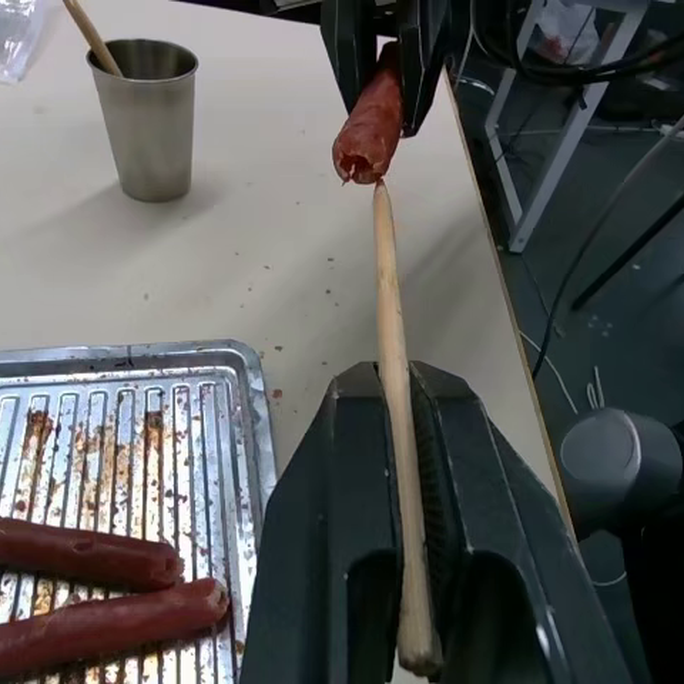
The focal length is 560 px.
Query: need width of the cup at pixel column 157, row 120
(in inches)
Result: It measures about 2.0 in.
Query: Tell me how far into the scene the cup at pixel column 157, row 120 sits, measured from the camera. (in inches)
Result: Approximately 12.7 in.
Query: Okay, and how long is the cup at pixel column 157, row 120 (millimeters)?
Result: It's 97 mm long.
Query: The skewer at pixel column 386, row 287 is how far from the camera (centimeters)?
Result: Roughly 10.8 cm.
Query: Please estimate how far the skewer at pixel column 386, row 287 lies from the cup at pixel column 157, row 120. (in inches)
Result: Looks like 10.7 in.
